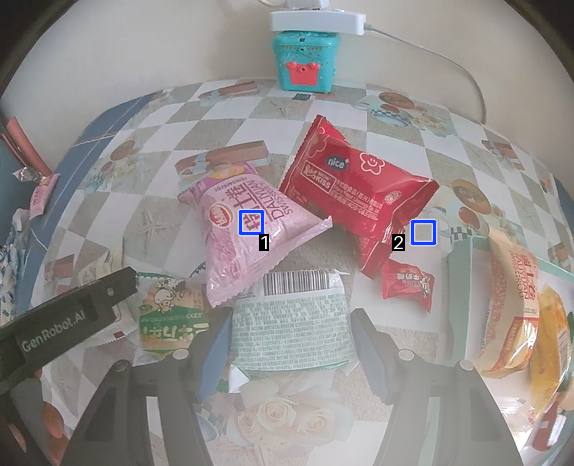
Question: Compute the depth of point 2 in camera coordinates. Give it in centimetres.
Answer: Approx. 14.6 centimetres

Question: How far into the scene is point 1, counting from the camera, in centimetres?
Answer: Approx. 9.8 centimetres

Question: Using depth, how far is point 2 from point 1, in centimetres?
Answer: Approx. 12.8 centimetres

